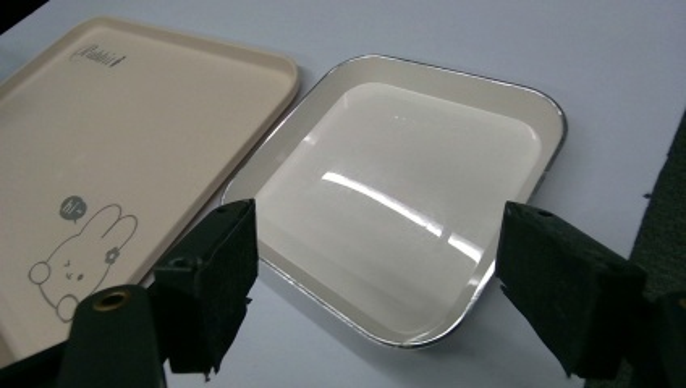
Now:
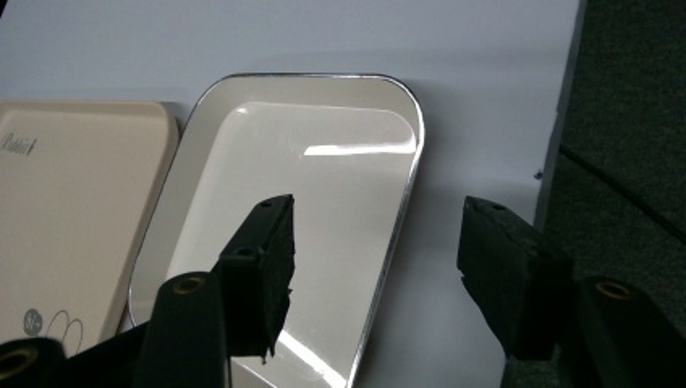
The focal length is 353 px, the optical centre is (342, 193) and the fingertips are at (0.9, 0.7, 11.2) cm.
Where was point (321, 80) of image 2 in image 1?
[469, 79]
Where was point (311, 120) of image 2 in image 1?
[436, 111]
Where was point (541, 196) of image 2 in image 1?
[644, 215]
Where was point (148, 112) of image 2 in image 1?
[274, 65]
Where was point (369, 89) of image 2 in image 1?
[513, 98]
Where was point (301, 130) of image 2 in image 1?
[424, 117]
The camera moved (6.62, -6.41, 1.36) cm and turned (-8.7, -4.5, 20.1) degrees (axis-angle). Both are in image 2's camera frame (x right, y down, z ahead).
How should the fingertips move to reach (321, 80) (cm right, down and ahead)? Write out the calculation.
Same point in image 1: (469, 79)
Lens distortion: small
Without the rotation = (469, 79) rotated by (8.7, 4.5, -20.1) degrees = (449, -34)
Parallax in x = 449 - 321 = 128 px
Pixels from centre = 449 - 342 = 107 px
Depth = (focal length × move right - pixels from centre × move ahead) / parallax = (353 × 6.62 - 107 × 1.36) / 128 = (2336.86 - 145.52) / 128 = 2191.34 / 128 = 17.1 cm
Right of the camera = (x - centre x) × depth / focal length = (321 - 342) × 17.1 / 353 = -1.0 cm
Down from the camera = (y - centre y) × depth / focal length = (80 - 193) × 17.1 / 353 = -5.5 cm
Offset = (right, down, depth) - fingertips = (-1.0, -5.5, 17.1) - (0.9, 0.7, 11.2) = (-1.9, -6.2, 5.9) cm
Would the fingertips close on that exact spot? no
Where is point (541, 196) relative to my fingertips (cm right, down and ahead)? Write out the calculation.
Same point in image 1: (644, 215)
Lens distortion: small
Without the rotation = (644, 215) rotated by (8.7, 4.5, -20.1) degrees = (682, 41)
Parallax in y = 41 - 196 = -155 px
Pixels from centre = 41 - 193 = -152 px
Depth = (focal length × move down - pixels from centre × move ahead) / parallax = (353 × (-6.41) - (-152) × 1.36) / (-155) = (-2262.73 - (-206.72)) / (-155) = -2056.01 / (-155) = 13.3 cm
Right of the camera = (x - centre x) × depth / focal length = (541 - 342) × 13.3 / 353 = 7.5 cm
Down from the camera = (y - centre y) × depth / focal length = (196 - 193) × 13.3 / 353 = 0.1 cm
Offset = (right, down, depth) - fingertips = (7.5, 0.1, 13.3) - (0.9, 0.7, 11.2) = (6.6, -0.6, 2.1) cm
Would the fingertips close on that exact spot? no
